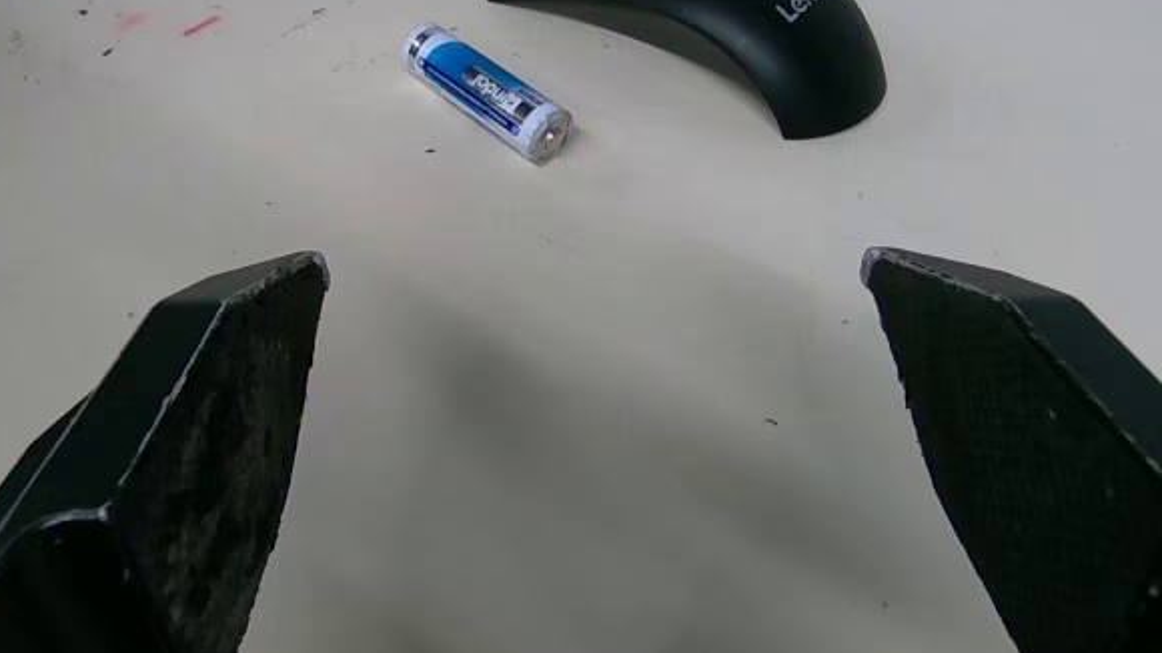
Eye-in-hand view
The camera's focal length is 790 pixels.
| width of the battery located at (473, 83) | 0.014 metres. |
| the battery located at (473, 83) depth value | 0.187 metres. |
